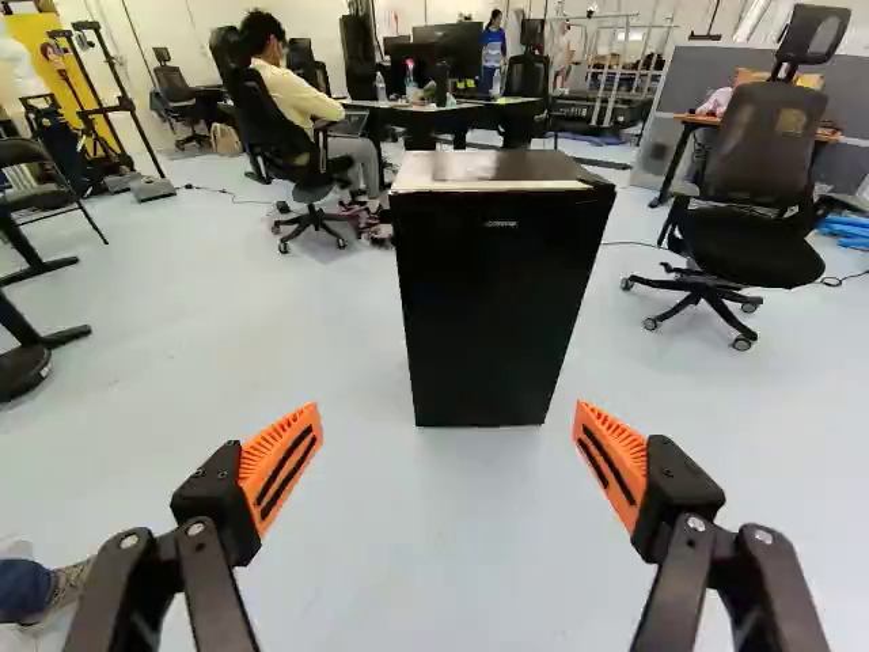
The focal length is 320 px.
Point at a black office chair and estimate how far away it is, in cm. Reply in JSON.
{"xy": [754, 204], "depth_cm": 140.5}
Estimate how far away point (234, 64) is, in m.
1.536
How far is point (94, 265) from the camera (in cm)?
221.5
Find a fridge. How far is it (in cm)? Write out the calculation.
Position in the image: (496, 306)
Endpoints: (399, 285), (587, 285)
Span in the image = 587 − 399 = 188 px
True span ≈ 45.9 cm
Depth = focal length × true span ÷ span in the image = 320 × 45.9 ÷ 188 = 78.1 cm
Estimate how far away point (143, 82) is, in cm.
456.8
